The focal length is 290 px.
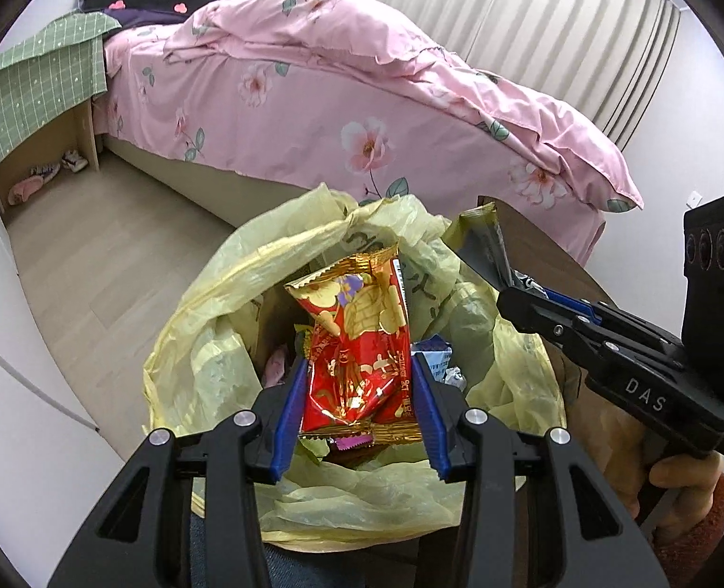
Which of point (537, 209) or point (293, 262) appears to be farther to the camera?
point (537, 209)

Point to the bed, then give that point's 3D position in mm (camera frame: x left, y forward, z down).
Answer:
(360, 110), at (1, 457, -337)

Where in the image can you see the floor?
(99,256)

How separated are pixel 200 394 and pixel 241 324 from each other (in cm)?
6.0

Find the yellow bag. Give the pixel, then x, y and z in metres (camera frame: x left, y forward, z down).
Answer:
(246, 285), at (0.066, 0.159, -0.005)

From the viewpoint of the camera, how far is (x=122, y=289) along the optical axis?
2.054 feet

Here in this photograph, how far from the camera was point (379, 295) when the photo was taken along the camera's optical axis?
12.5cm

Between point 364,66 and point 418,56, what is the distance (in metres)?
0.112

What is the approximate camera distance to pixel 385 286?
125 millimetres

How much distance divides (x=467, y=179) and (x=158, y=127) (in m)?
0.934

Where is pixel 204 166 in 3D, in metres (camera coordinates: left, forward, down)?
(0.455, 0.698, -0.371)

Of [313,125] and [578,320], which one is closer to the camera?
[578,320]

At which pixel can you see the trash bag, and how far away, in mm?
(227,323), 156 mm

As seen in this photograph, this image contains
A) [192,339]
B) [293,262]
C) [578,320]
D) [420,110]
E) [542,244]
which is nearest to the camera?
[578,320]

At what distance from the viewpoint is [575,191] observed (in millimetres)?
378

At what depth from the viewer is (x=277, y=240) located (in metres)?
0.172

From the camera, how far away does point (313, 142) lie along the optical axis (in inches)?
21.08

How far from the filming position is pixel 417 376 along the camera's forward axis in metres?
0.103

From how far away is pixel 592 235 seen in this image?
41.8 cm

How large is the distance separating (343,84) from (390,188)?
0.742 feet

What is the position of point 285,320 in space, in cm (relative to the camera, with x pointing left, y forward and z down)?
(6.9, 25.5, 2.4)

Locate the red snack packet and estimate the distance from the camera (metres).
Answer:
[360, 351], 0.114 metres
